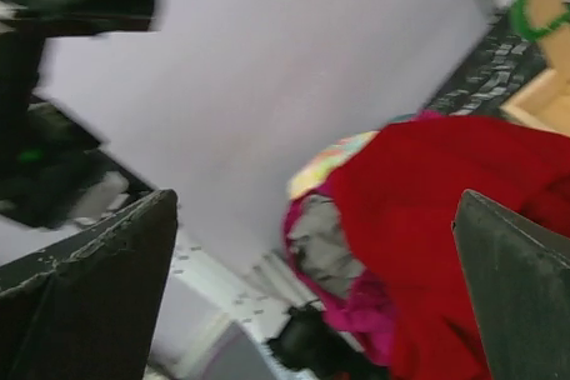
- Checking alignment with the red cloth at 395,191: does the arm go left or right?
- Right
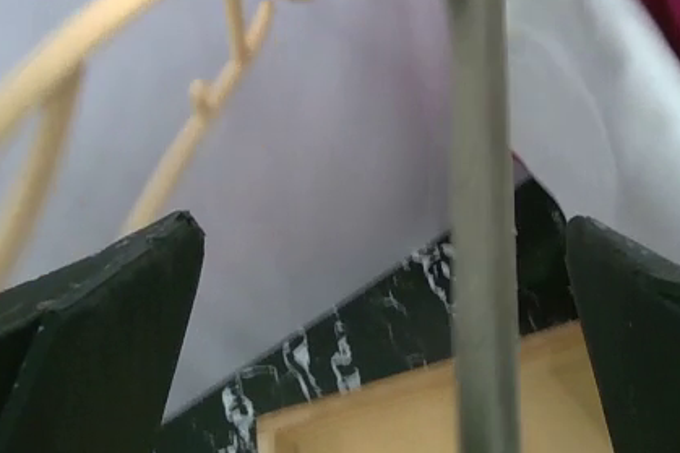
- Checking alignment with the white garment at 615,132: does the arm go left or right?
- Right
